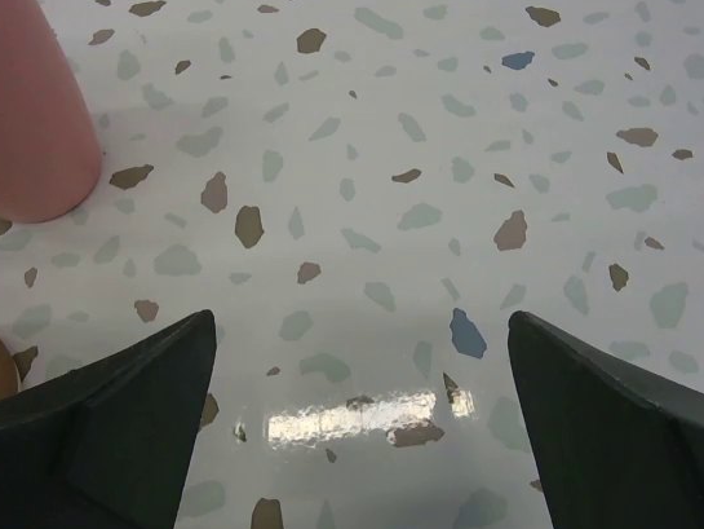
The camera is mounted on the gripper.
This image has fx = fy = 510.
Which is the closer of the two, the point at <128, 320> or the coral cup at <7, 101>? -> the coral cup at <7, 101>
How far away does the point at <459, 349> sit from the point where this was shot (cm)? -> 20 centimetres
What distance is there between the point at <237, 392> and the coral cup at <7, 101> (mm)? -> 123 millimetres
